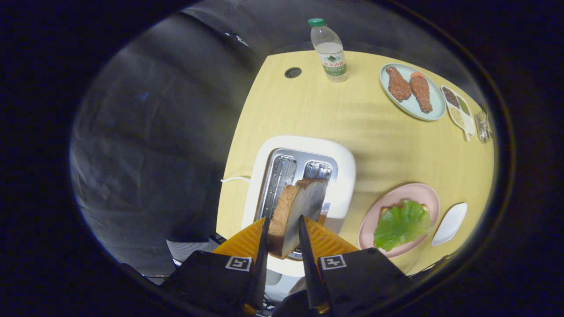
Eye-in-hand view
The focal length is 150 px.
Ranking the yellow wood-grain table at pixel 354,118 and the toaster at pixel 340,171 by depth, the farther comes out as the yellow wood-grain table.
As far as I can tell, the point at 277,265 is 0.153m from the camera.
Going straight from the yellow wood-grain table at pixel 354,118 to the toaster at pixel 340,171 covers 0.226m.
Comparing the point at 193,69 with the point at 281,178, the object at greater depth is the point at 193,69.
The point at 264,188 is farther from the camera than the point at 332,205 by 0.046m.
